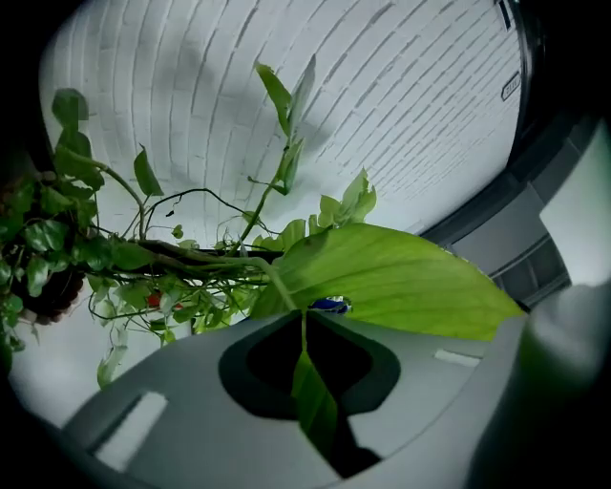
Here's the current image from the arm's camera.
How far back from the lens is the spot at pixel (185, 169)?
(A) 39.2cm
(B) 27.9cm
(A)

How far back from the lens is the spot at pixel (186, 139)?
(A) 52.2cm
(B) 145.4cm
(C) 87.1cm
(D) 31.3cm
(D)

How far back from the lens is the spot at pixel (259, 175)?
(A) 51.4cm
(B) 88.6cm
(A)

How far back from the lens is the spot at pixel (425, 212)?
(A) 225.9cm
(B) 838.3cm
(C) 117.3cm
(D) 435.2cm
(C)

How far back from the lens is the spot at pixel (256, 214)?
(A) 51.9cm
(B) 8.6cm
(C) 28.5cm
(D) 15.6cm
(C)

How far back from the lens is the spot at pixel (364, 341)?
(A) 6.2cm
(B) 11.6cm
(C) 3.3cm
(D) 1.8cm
(A)

